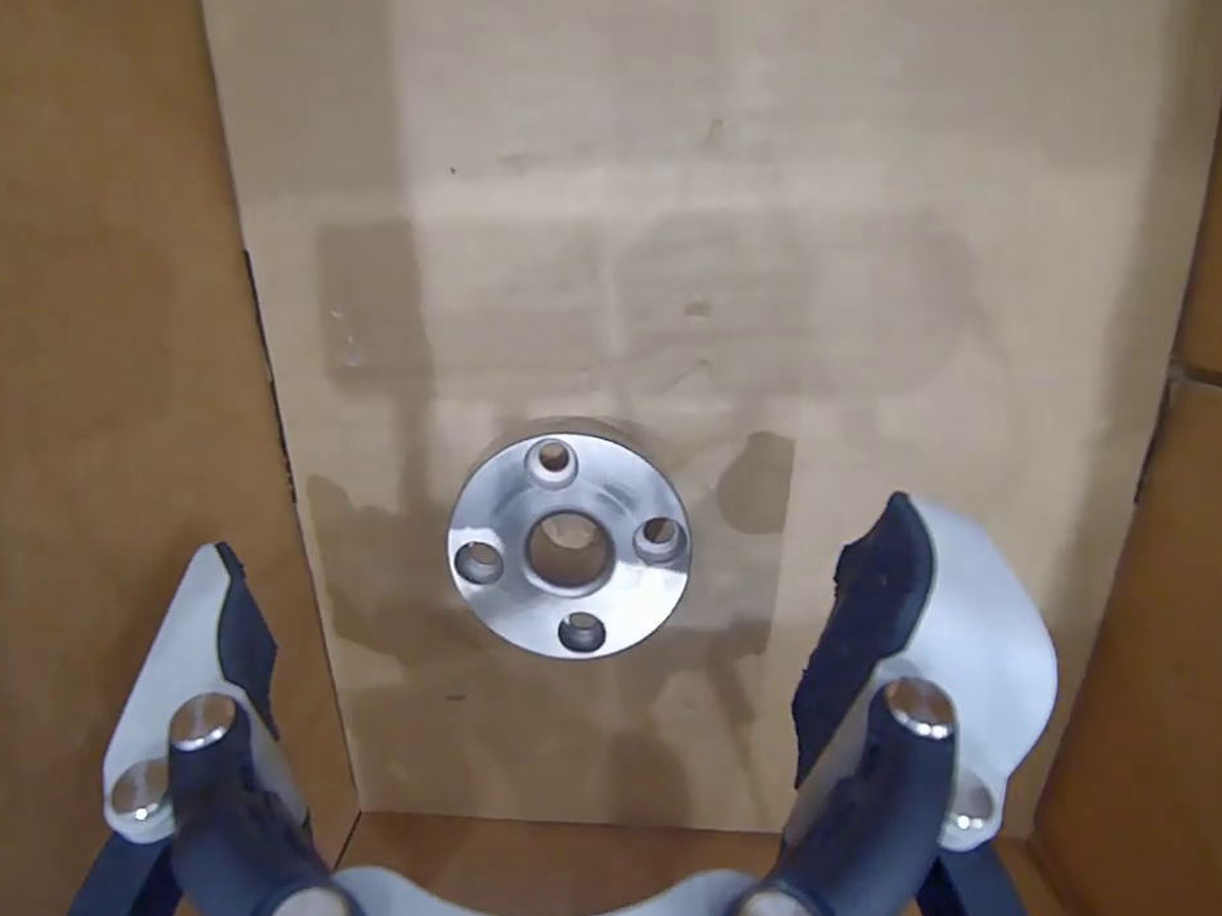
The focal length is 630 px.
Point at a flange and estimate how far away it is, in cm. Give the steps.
Location: (512, 517)
Edges: (447, 546), (691, 546)
Span in the image = 691 − 447 = 244 px
Real span ≈ 5.7 cm
Distance from the camera = focal length × real span / span in the image = 630 × 5.7 / 244 = 14.7 cm
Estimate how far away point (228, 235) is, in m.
0.140
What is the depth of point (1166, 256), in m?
0.123
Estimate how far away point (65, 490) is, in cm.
10.4
